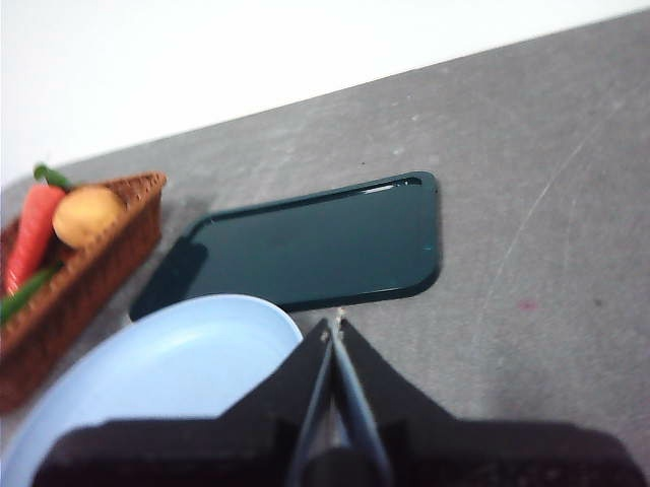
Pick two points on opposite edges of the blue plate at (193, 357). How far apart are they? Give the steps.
Physical size ≈ 18.8 cm
Edge pixels: (23, 424), (293, 323)
Size in pixels = √((293 − 23)² + (424 − 323)²) = 288 px
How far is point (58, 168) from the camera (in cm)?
90.5
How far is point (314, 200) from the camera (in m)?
0.464
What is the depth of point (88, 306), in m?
0.395
